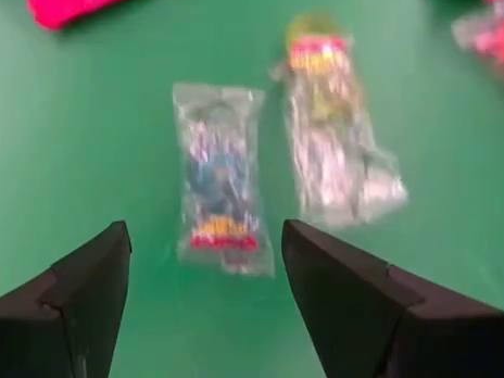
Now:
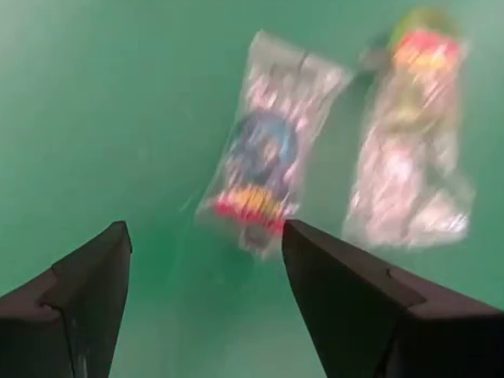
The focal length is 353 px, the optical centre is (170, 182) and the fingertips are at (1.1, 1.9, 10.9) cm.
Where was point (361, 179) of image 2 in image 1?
[302, 177]
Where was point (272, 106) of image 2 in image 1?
[207, 142]
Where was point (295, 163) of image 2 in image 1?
[246, 182]
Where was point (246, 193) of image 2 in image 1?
[211, 224]
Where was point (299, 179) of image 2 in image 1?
[252, 197]
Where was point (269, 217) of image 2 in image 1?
[239, 238]
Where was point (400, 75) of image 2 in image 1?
[302, 79]
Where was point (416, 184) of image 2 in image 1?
[350, 165]
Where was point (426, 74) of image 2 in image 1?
[323, 71]
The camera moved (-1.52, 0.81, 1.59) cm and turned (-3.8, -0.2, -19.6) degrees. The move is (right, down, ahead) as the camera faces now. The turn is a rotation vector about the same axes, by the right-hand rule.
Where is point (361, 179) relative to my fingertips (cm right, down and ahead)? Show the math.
Same point in image 1: (302, 177)
Lens distortion: small
Corrected for the turn = (302, 177) rotated by (3.8, 0.2, 19.6) degrees = (301, 199)
Shift in x = 301 - 361 = -60 px
Pixels from centre = 301 - 170 = 131 px
Depth = (focal length * move right - pixels from centre * move ahead) / shift = (353 * (-1.52) - 131 * 1.59) / (-60) = (-536.56 - 208.29) / (-60) = -744.85 / (-60) = 12.4 cm
Right of the camera = (x - centre x) * depth / focal length = (361 - 170) * 12.4 / 353 = 6.7 cm
Down from the camera = (y - centre y) * depth / focal length = (179 - 182) * 12.4 / 353 = -0.1 cm
From the fingertips = (right, down, depth) - fingertips = (6.7, -0.1, 12.4) - (1.1, 1.9, 10.9) = (5.6, -2.0, 1.5) cm
Would closing now pinch that exact spot? no
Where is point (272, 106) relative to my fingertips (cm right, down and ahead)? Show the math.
Same point in image 1: (207, 142)
Lens distortion: small
Corrected for the turn = (207, 142) rotated by (3.8, 0.2, 19.6) degrees = (224, 134)
Shift in x = 224 - 272 = -48 px
Pixels from centre = 224 - 170 = 54 px
Depth = (focal length * move right - pixels from centre * move ahead) / shift = (353 * (-1.52) - 54 * 1.59) / (-48) = (-536.56 - 85.86) / (-48) = -622.42 / (-48) = 13.0 cm
Right of the camera = (x - centre x) * depth / focal length = (272 - 170) * 13.0 / 353 = 3.8 cm
Down from the camera = (y - centre y) * depth / focal length = (106 - 182) * 13.0 / 353 = -2.8 cm
From the fingertips = (right, down, depth) - fingertips = (3.8, -2.8, 13.0) - (1.1, 1.9, 10.9) = (2.7, -4.7, 2.1) cm
Would closing now pinch that exact spot? no
